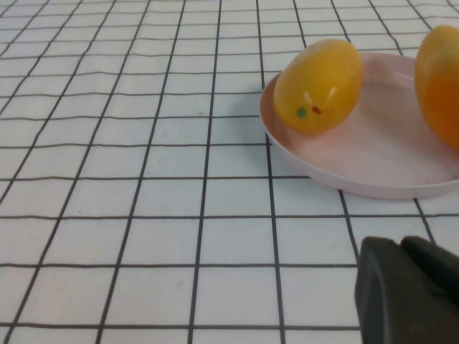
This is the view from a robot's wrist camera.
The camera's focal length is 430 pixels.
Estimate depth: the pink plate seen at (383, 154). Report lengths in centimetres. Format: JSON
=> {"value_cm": 32.7}
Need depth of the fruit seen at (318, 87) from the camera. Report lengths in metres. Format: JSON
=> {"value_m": 0.299}
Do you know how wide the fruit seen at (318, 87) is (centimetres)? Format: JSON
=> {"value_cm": 5.9}
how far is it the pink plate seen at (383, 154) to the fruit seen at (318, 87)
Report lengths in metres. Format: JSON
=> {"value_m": 0.076}
